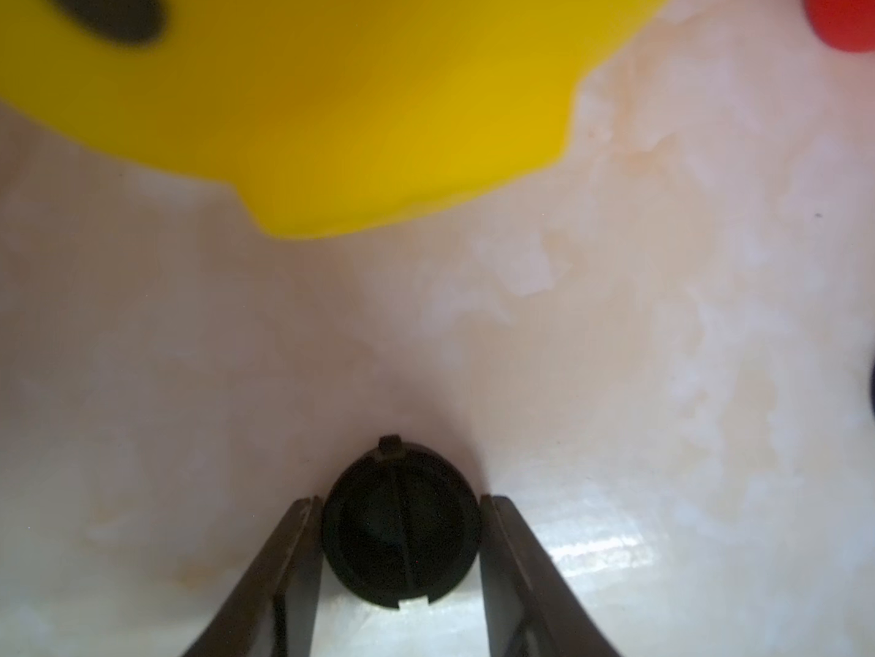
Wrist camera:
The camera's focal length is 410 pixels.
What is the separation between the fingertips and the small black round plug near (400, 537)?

0.3 cm

